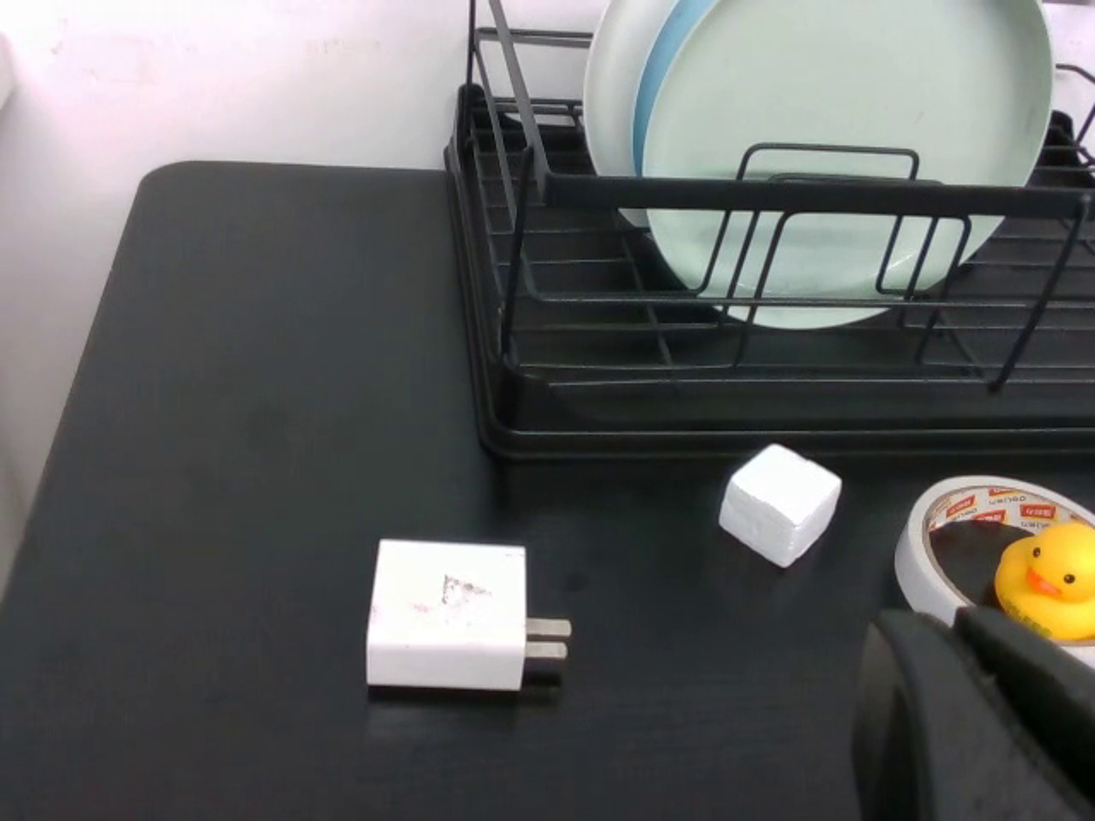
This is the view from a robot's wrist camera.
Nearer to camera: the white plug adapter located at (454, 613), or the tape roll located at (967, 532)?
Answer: The white plug adapter is nearer.
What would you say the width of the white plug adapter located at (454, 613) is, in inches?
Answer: I'd say 2.0 in.
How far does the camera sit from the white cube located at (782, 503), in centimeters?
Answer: I'd say 40.5 cm.
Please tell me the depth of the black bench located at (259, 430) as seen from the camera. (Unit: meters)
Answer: It's 0.446 m away.
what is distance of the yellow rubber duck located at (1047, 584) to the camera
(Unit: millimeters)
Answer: 385 mm, roughly.
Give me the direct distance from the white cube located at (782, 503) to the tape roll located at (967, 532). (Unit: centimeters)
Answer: It comes to 9.4 cm.
